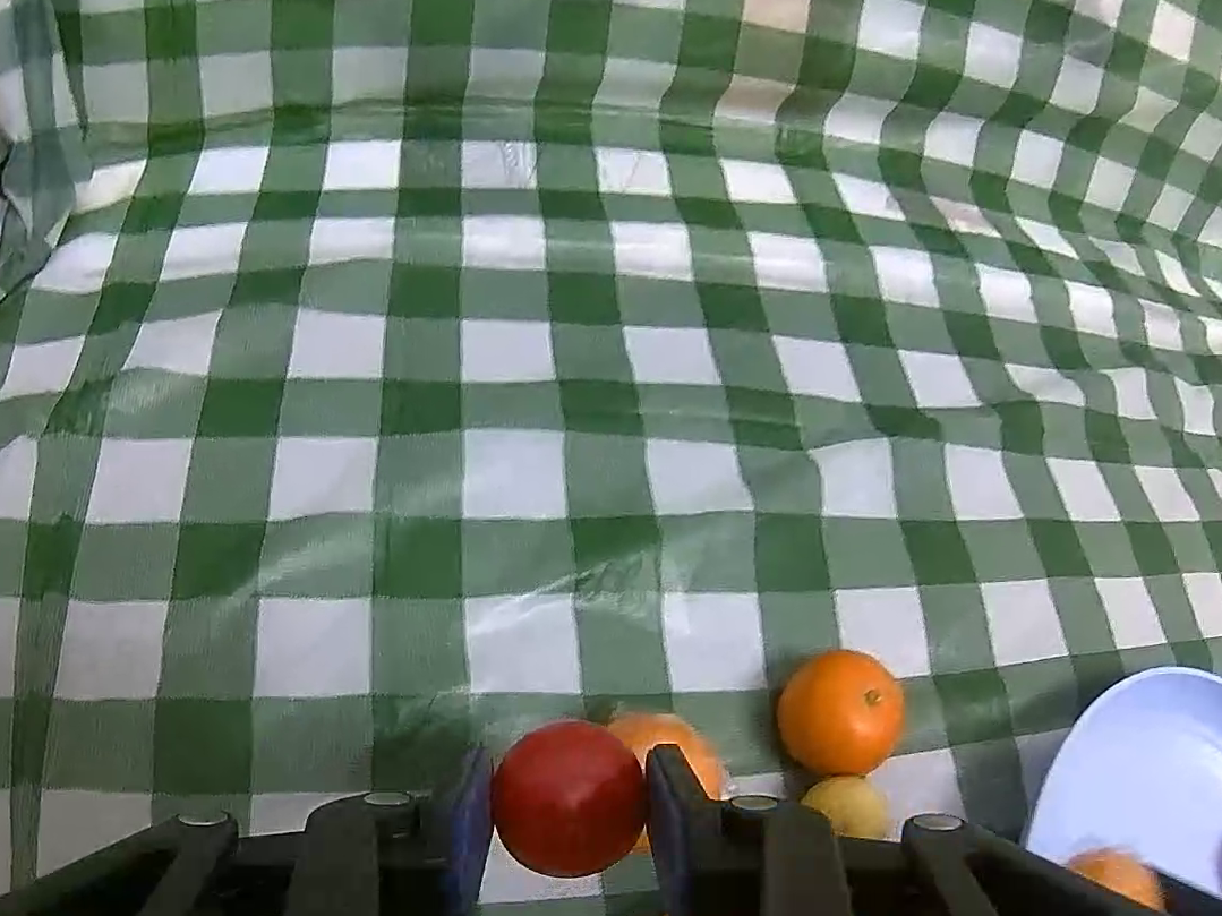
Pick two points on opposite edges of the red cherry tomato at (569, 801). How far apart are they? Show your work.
Real span ≈ 2.8 cm
Opposite edges: (569, 720), (569, 876)
Span in the image = 876 - 720 = 156 px
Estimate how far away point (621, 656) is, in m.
0.247
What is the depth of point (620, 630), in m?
0.250
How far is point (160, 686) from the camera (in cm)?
21.2
